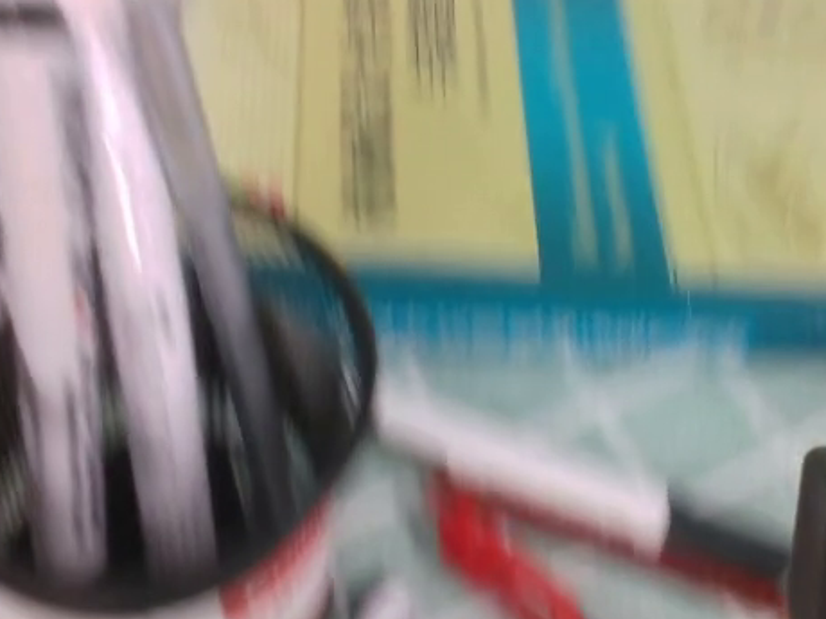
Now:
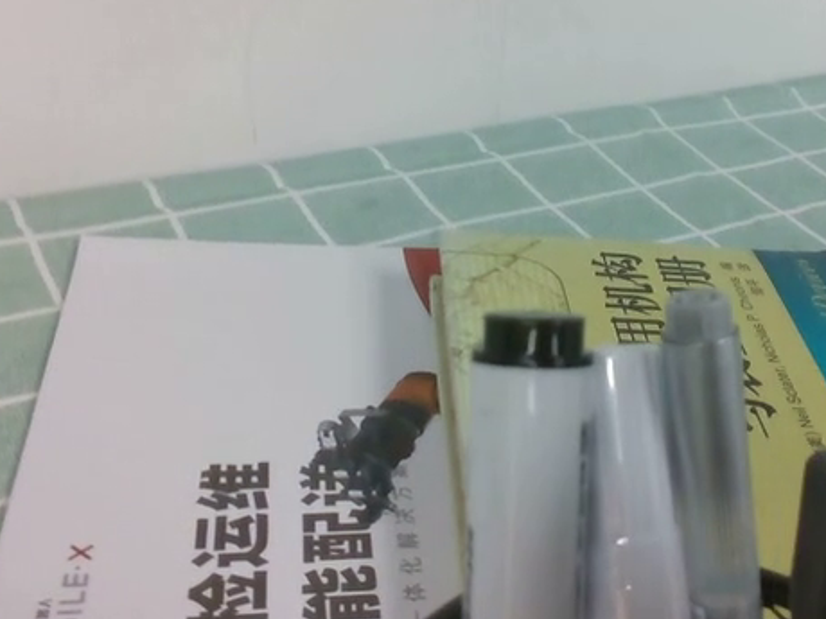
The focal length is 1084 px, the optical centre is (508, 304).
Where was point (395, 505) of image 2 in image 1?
hidden
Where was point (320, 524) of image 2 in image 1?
hidden
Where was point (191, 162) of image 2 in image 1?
out of view
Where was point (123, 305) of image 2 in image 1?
out of view
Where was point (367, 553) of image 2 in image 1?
hidden
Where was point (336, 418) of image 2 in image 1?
hidden
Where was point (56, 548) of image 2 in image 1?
out of view
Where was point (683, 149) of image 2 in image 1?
out of view
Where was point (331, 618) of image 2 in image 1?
hidden
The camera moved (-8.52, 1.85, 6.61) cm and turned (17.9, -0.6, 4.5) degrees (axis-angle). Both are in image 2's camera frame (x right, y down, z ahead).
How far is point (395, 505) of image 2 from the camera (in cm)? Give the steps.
Match in image 1: hidden, so can't triangulate
Depth by eye ≈ 28.8 cm
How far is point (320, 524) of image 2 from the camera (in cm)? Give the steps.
Match in image 1: hidden, so can't triangulate
Depth by eye ≈ 28.0 cm
